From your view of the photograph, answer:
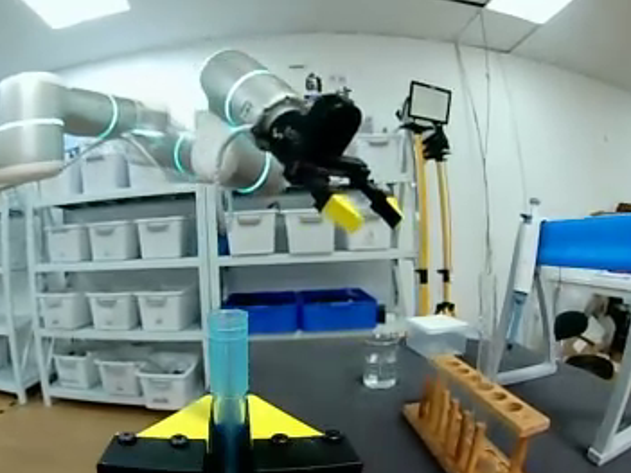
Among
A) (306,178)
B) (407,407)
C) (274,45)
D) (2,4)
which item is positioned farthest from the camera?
(274,45)

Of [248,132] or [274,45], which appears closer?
[248,132]

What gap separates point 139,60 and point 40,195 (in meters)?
1.337

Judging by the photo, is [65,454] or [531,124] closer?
[65,454]

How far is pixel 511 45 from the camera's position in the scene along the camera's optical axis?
2753 mm

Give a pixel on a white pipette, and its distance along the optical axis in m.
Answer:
(524,270), 0.519 m

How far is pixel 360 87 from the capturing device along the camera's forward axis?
8.824ft

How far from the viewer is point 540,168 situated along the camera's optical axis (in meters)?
2.828

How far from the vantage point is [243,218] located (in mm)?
1974

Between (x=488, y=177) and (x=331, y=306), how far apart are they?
171.7 centimetres

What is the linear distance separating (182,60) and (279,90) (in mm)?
2549

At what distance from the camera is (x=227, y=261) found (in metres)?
1.997

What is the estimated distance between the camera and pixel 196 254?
7.149ft

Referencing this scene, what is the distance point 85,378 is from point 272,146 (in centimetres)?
224.3

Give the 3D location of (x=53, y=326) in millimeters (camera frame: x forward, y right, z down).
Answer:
(1894, -1605, 553)

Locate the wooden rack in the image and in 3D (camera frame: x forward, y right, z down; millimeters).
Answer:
[475, 445], at (303, 165, 191)

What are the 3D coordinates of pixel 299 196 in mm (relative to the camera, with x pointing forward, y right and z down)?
(2502, -104, -261)

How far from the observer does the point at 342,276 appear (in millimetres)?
2622

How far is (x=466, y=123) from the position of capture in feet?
9.068
